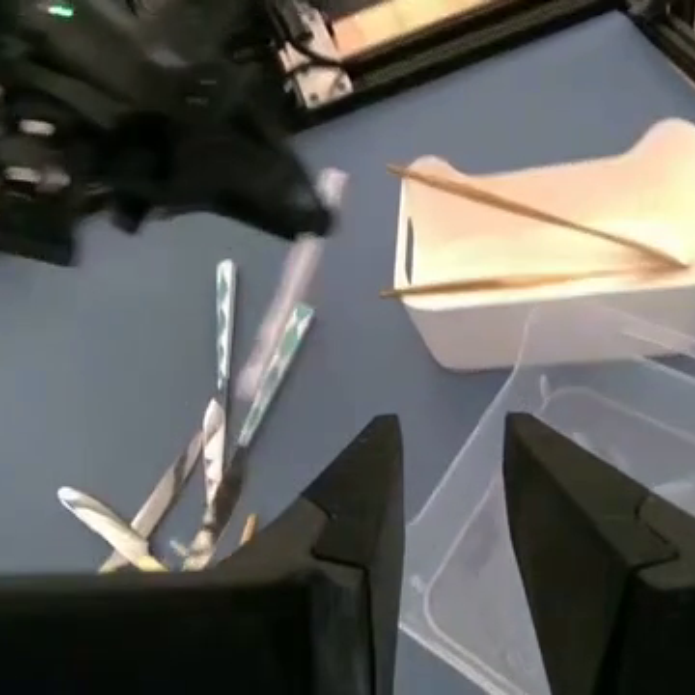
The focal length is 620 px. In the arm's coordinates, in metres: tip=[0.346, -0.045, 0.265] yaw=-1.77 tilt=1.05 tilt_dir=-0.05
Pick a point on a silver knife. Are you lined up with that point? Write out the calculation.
Silver knife: pixel (91, 512)
Going straight down, the gripper lands: below the image
Error right in the image ≈ -0.291 m
Error up in the image ≈ 0.131 m
Image right, in the arm's axes = (cos(yaw), sin(yaw)) = (cos(-1.77), sin(-1.77)) = (-0.198, -0.980)
Image up, in the arm's axes = (-sin(yaw), cos(yaw)) = (0.980, -0.198)
Move = error right * image right + error up * image up = -0.291 * (-0.198, -0.980) + 0.131 * (0.980, -0.198) = (0.186, 0.259) m
Target = tip + move = (0.346, -0.045) + (0.186, 0.259) = (0.532, 0.214) m
Length of the move = sqrt(0.186^2 + 0.259^2) = 0.319 m
Lined up (within 0.02 m)? 0.319 >= 0.02, so no
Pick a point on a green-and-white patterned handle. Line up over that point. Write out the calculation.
Green-and-white patterned handle: pixel (302, 311)
Going straight down, the gripper lands: below the image
Error right in the image ≈ -0.141 m
Error up in the image ≈ 0.278 m
Image right, in the arm's axes = (cos(yaw), sin(yaw)) = (cos(-1.77), sin(-1.77)) = (-0.198, -0.980)
Image up, in the arm's axes = (-sin(yaw), cos(yaw)) = (0.980, -0.198)
Move = error right * image right + error up * image up = -0.141 * (-0.198, -0.980) + 0.278 * (0.980, -0.198) = (0.300, 0.083) m
Target = tip + move = (0.346, -0.045) + (0.300, 0.083) = (0.646, 0.038) m
Length of the move = sqrt(0.300^2 + 0.083^2) = 0.311 m
Lined up already (within 0.02 m)? 0.311 >= 0.02, so no
